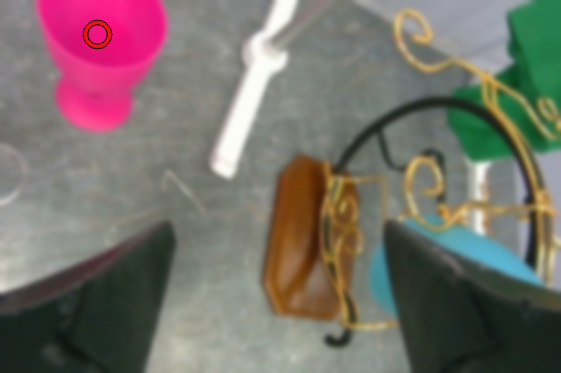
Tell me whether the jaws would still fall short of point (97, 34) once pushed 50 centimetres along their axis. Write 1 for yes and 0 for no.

0

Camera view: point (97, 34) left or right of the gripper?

left

